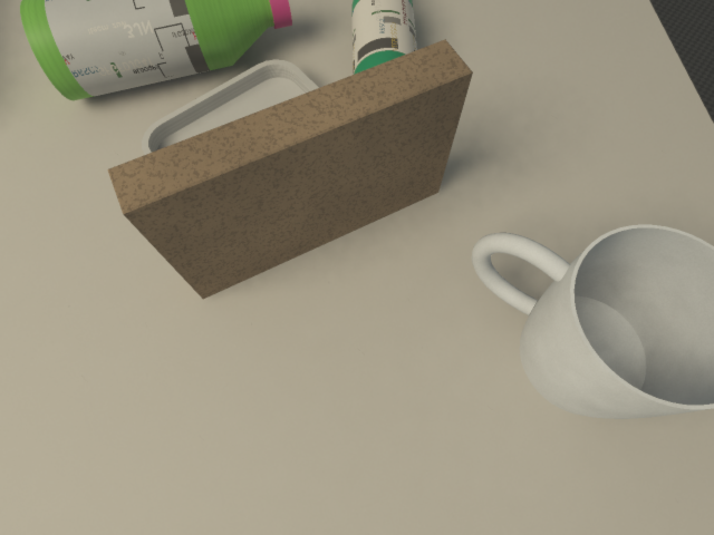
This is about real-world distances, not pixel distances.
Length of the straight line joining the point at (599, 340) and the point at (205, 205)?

8.7 inches

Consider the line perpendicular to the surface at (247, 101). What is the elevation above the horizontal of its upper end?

90°

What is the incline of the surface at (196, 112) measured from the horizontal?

88°

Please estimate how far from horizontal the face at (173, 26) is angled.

54°

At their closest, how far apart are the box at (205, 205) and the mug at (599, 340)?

2.3 inches

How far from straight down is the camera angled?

24°

